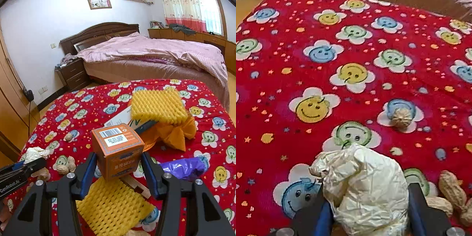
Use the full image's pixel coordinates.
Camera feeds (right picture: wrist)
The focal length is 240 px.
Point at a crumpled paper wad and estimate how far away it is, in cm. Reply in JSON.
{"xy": [365, 201], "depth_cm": 9.5}
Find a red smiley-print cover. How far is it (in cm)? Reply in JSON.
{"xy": [299, 57], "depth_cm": 22.0}
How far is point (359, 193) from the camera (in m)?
0.10
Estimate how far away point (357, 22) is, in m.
0.28
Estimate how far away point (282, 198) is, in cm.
14.1
